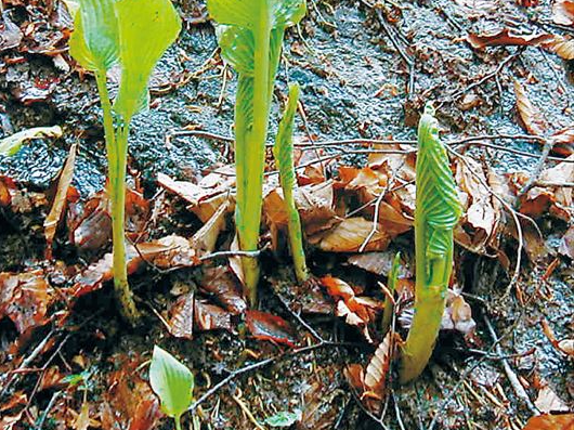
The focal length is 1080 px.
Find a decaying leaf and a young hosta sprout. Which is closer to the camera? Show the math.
Decaying leaf: at (373, 374), depth ≈ 71.6 cm
Young hosta sprout: at (249, 17), depth ≈ 63.4 cm
Comparison: 63.4 < 71.6
Answer: young hosta sprout
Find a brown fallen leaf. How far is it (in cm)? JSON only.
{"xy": [60, 196], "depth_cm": 79.8}
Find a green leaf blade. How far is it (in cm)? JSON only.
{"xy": [143, 42], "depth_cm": 62.1}
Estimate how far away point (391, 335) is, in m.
0.722
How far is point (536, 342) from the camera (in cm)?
77.2
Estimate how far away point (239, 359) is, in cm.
72.6
